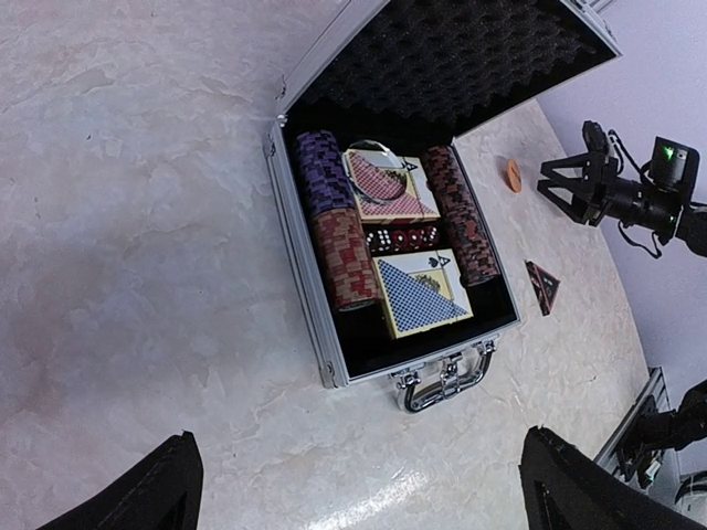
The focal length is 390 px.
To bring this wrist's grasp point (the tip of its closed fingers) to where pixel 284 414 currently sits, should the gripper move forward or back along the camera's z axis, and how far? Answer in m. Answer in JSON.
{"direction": "forward", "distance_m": 0.152}

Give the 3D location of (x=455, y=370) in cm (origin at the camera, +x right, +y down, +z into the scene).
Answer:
(8.3, 8.6, 30.6)

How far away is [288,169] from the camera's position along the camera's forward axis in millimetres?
278

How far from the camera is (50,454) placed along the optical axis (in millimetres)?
160

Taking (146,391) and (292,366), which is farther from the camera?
(292,366)

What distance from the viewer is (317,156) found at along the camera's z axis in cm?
28.4

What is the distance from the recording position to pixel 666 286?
59.9 cm

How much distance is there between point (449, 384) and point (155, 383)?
0.22m

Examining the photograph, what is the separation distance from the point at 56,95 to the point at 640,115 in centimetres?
89.7

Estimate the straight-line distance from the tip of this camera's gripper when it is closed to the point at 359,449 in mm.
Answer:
187

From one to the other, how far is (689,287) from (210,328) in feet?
2.64

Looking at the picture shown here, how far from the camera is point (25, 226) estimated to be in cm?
19.4

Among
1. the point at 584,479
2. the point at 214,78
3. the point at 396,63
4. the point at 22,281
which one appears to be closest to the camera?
the point at 584,479

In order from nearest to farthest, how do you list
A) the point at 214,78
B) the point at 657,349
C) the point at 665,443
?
the point at 214,78 < the point at 665,443 < the point at 657,349

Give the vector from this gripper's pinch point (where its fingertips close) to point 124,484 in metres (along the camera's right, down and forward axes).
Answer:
(-0.051, -0.004, -0.030)

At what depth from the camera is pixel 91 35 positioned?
25.9 cm

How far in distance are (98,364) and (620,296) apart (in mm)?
749

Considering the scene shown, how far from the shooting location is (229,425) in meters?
0.23

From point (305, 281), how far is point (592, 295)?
479 millimetres

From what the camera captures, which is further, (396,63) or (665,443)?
(665,443)

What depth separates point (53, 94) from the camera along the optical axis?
22.8cm

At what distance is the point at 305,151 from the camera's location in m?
0.29

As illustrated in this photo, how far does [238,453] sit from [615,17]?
3.124 feet

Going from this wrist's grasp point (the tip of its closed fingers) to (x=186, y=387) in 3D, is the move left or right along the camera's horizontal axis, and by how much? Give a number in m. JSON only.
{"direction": "left", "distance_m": 0.106}

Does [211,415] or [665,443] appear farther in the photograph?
[665,443]

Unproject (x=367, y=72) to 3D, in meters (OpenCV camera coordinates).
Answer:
(0.010, -0.147, 0.272)

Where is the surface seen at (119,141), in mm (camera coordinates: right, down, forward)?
(-178, -94, 249)
